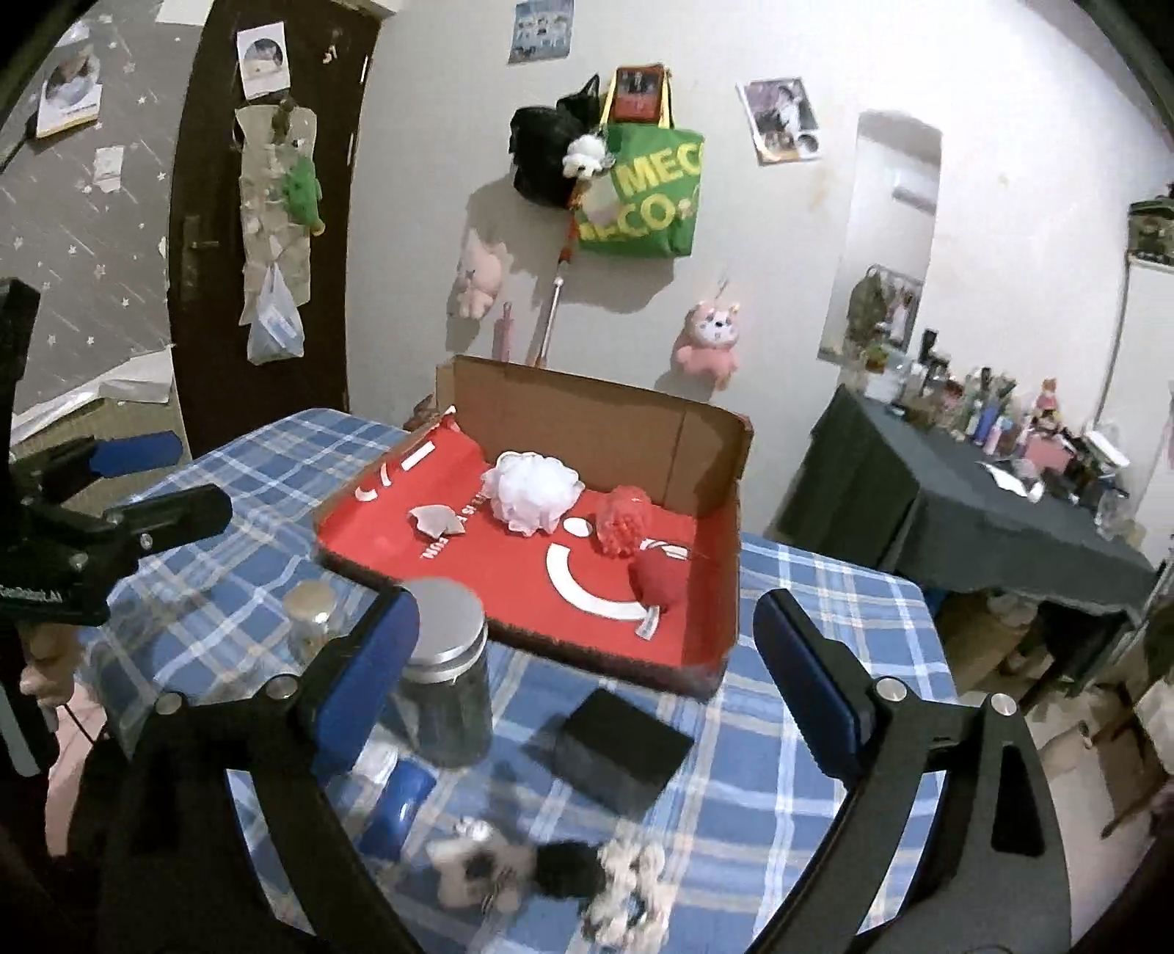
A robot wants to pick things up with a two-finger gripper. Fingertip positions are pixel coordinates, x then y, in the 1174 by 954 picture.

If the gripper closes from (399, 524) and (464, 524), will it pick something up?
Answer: No

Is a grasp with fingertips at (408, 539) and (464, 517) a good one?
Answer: Yes

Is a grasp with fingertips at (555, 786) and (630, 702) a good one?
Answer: Yes

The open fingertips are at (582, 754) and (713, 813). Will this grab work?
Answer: No

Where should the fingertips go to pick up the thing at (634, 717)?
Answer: [[580, 812], [651, 707]]

